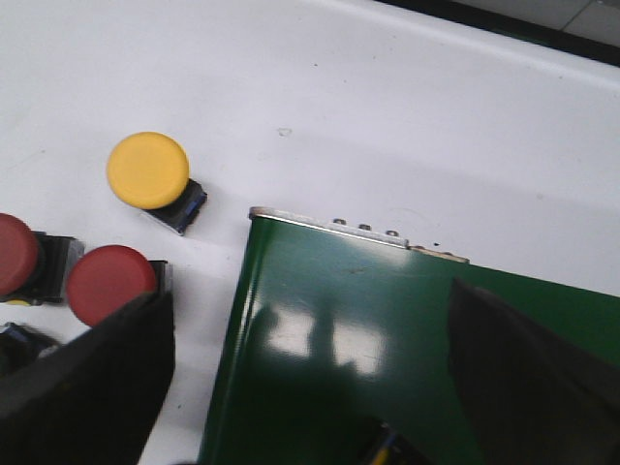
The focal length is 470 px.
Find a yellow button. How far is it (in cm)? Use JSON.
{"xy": [147, 165], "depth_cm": 23.1}
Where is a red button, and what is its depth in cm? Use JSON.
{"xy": [110, 275], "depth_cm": 21.6}
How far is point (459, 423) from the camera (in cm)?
22.4
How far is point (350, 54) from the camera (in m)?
0.340
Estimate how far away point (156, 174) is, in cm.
23.0
